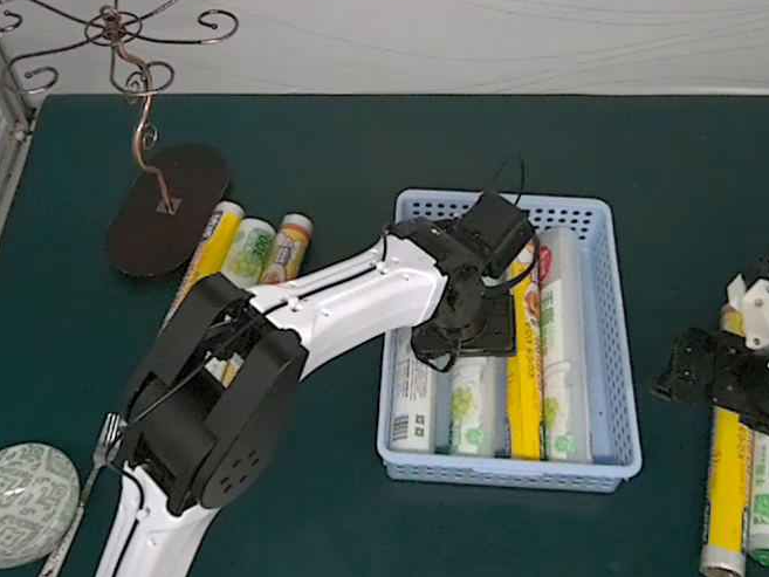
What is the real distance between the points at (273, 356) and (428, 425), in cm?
39.8
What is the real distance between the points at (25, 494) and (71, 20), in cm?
48.1
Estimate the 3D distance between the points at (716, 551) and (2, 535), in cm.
69.1
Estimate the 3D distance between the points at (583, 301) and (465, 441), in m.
0.229
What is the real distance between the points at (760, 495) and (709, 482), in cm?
4.7
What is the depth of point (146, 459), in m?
0.574
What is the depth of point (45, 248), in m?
1.074
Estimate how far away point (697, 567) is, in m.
0.821
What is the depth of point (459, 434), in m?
0.872
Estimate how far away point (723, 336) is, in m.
0.718
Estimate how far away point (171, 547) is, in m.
0.578
